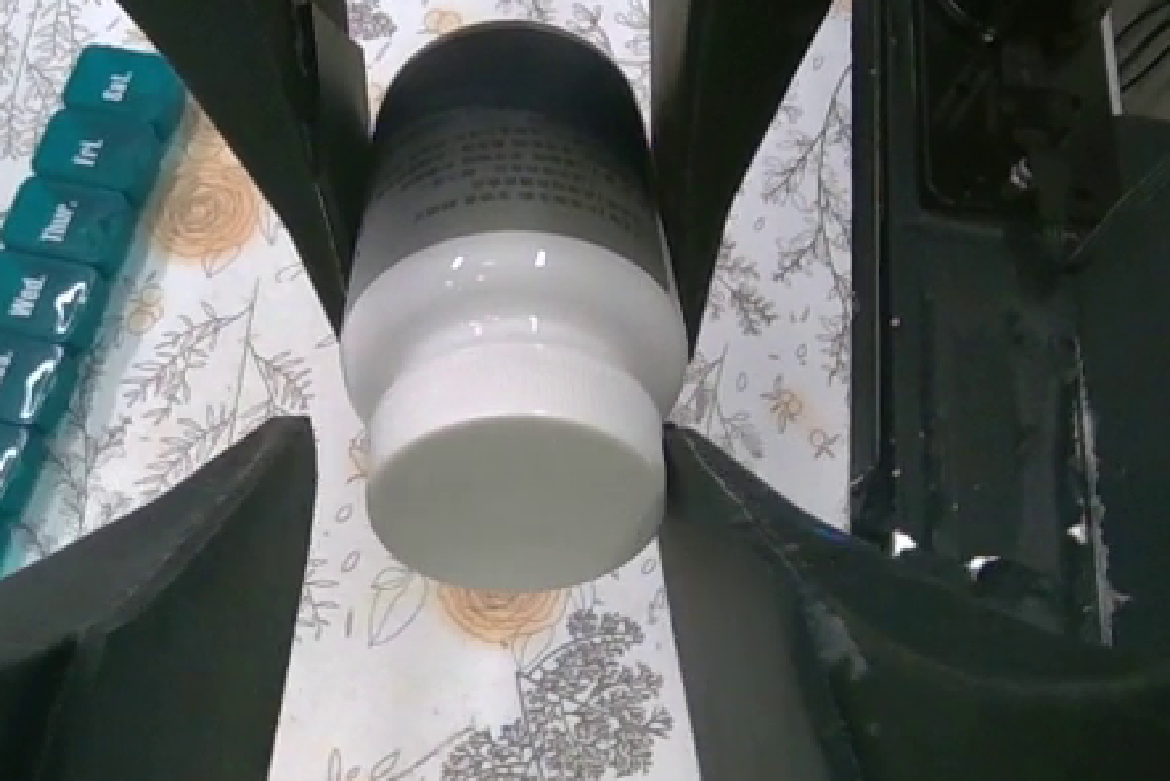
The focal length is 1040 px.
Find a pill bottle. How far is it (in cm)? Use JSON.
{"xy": [517, 350], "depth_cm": 12.8}
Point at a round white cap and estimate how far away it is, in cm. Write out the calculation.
Pixel: (517, 477)
Edge pixels: (371, 467), (663, 467)
Size in the image = 663 − 371 = 292 px
Actual size ≈ 3.6 cm
Distance = focal length × actual size / size in the image = 1040 × 3.6 / 292 = 12.8 cm
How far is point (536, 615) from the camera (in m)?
0.319
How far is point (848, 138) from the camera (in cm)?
38.6
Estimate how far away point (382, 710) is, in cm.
30.9
